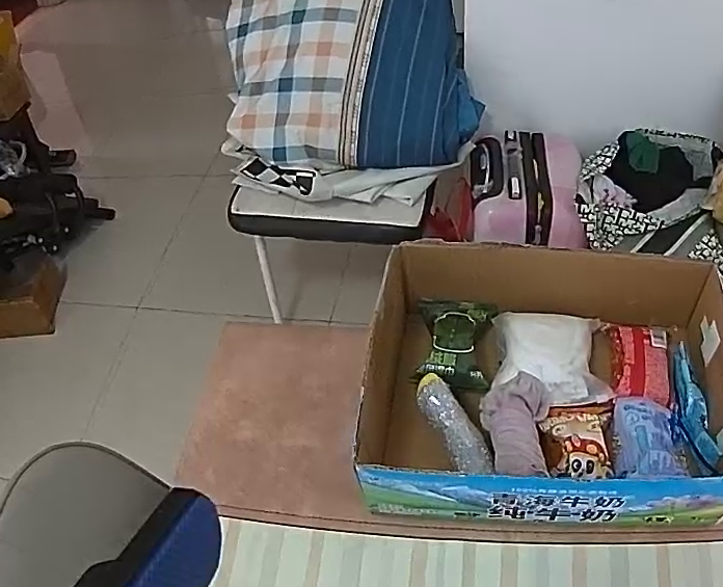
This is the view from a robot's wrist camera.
[request] For my depth test, please say which of point (106,123) and point (77,207) is the farther object.
[reply] That's point (106,123).
[request] Tell me which of point (202,103) and point (267,12) sits nearer to the lens.
[reply] Pretty sure it's point (267,12).
[request] Range to point (699,198) in meters?
[reply] That's 1.21 meters.
